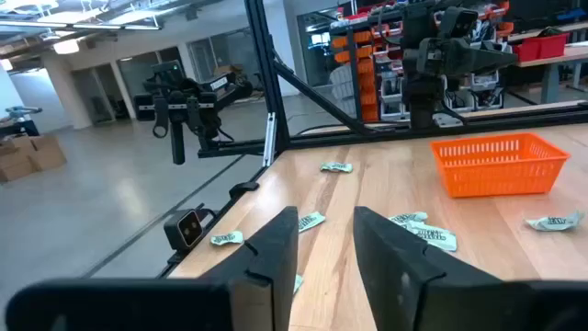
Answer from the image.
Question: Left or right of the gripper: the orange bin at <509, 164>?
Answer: Right

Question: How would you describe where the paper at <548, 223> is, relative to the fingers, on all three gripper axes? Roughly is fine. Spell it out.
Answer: Right twenty-seven centimetres, down twelve centimetres, forward twenty centimetres

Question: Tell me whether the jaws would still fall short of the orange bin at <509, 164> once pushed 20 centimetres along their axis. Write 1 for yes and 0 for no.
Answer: 1

